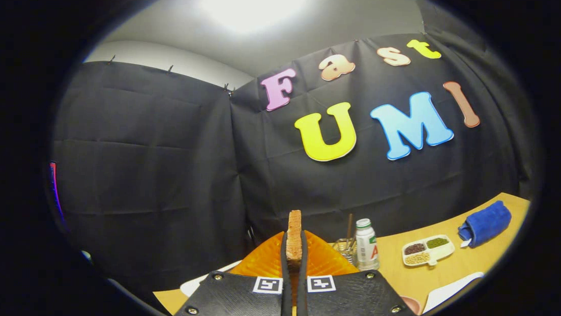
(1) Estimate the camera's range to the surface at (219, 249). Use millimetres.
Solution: 703 millimetres
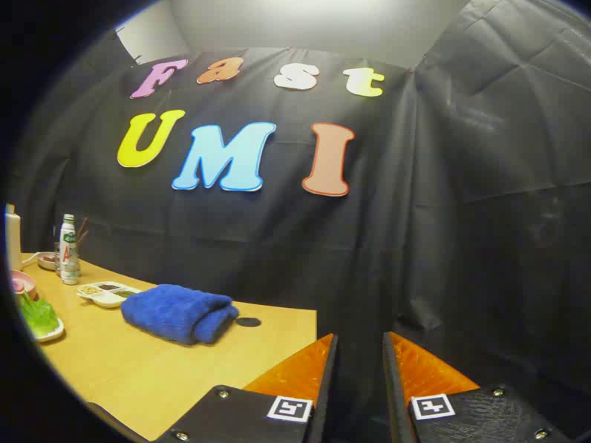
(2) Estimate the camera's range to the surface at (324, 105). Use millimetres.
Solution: 613 millimetres
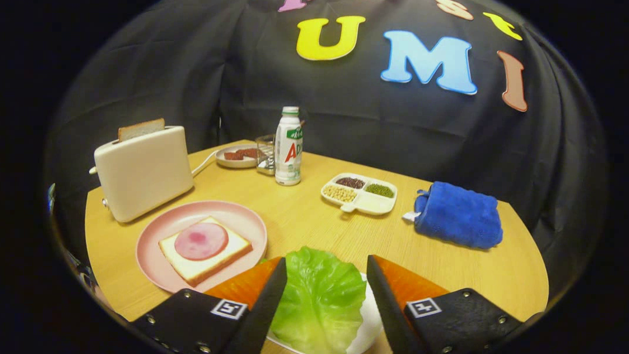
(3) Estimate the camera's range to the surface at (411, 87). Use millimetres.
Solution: 471 millimetres
